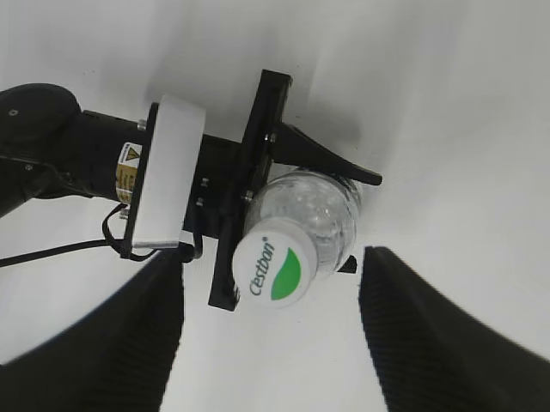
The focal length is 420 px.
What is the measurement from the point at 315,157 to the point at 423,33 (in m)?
0.120

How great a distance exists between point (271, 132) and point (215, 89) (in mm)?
109

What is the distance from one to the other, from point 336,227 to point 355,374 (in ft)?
0.642

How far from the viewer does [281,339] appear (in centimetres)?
35.5

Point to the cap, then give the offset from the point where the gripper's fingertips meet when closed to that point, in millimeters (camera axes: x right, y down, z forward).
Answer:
(275, 270), offset (1, 2, 24)

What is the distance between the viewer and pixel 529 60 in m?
0.267

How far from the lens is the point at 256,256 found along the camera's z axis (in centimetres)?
14.6

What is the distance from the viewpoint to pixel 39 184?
25.4cm

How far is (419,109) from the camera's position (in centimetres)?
29.2

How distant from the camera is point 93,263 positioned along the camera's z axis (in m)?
0.388

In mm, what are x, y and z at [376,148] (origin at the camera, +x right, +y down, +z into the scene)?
(72, -31, 305)

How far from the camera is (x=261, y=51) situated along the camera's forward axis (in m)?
0.320

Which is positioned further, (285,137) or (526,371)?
(285,137)

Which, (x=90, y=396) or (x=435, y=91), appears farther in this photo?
(x=435, y=91)

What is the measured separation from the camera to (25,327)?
43.0cm

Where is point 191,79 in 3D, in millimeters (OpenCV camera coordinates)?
(-69, -90, 341)

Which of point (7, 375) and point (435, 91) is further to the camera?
point (435, 91)

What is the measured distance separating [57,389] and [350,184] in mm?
211
